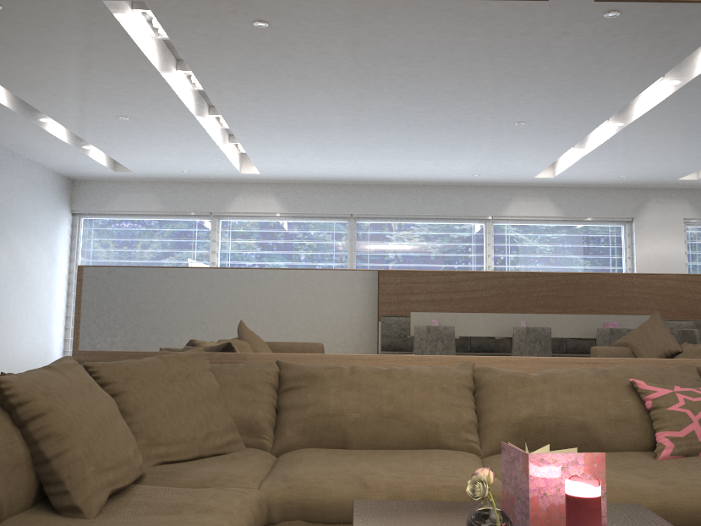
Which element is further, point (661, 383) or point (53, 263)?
point (53, 263)

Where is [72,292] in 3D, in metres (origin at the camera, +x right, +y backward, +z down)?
(-3.49, -9.44, 0.36)

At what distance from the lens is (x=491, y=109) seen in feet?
19.5

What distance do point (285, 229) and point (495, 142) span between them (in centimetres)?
332

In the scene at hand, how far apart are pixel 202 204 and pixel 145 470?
7.58 metres

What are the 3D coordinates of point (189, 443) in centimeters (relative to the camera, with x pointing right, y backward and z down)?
(-47, -223, 53)

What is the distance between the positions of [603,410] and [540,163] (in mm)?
5891

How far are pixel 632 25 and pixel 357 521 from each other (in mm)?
3605

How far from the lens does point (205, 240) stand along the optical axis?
9.55 meters

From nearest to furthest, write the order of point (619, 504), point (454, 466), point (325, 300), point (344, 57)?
point (619, 504), point (454, 466), point (325, 300), point (344, 57)

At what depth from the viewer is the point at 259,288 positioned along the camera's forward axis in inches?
113

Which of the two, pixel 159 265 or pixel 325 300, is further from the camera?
pixel 159 265

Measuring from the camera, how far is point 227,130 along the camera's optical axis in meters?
7.79

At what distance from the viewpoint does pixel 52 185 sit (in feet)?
29.0

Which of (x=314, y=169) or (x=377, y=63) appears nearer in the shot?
(x=377, y=63)

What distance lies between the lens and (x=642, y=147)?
719 centimetres

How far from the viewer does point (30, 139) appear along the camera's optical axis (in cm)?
724

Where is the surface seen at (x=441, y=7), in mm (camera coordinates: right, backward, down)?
(496, -3978, -1388)

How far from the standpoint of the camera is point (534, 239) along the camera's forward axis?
31.2 ft

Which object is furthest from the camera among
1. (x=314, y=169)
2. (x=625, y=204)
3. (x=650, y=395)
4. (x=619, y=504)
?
(x=625, y=204)

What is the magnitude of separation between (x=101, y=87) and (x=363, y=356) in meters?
3.69

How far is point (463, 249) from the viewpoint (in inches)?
375

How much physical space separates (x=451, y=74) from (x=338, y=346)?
2.87 metres
